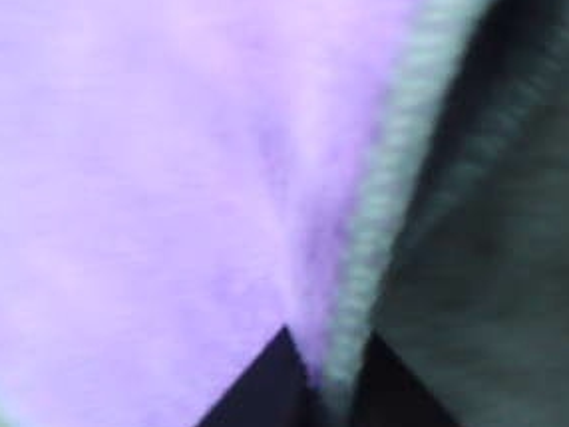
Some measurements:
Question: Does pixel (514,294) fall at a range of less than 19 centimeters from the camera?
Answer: yes

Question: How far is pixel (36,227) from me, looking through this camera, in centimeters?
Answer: 18.3 centimeters

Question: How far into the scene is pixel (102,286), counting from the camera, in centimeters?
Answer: 17.1 centimeters

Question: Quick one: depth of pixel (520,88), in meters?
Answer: 0.108 meters

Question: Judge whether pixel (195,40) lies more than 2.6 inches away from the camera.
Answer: yes

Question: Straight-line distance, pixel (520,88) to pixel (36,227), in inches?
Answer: 4.3 inches

